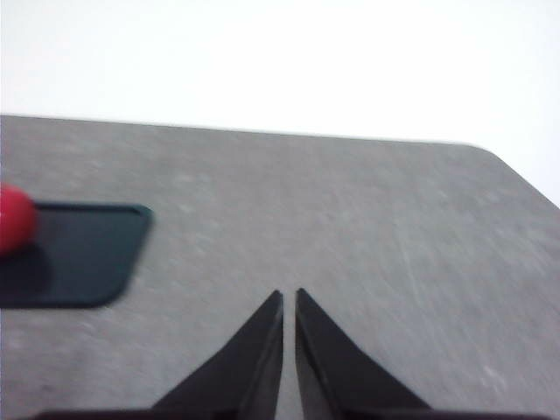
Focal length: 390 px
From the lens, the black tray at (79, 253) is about 40.5 centimetres away.
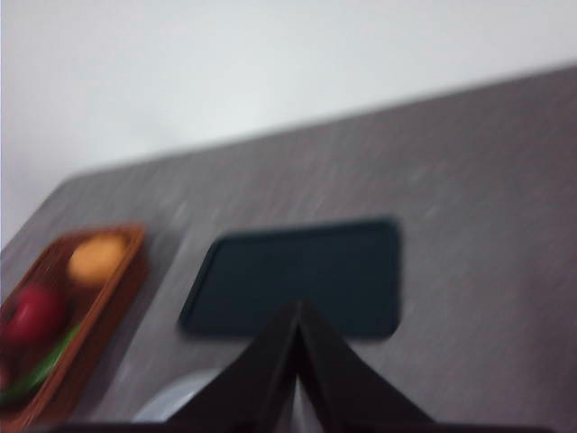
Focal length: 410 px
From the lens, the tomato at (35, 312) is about 52.8 centimetres away.
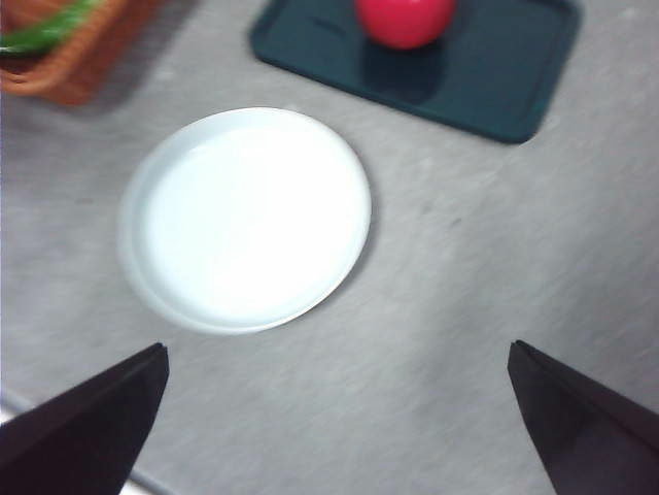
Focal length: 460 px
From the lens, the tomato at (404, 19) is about 35.8 centimetres away.
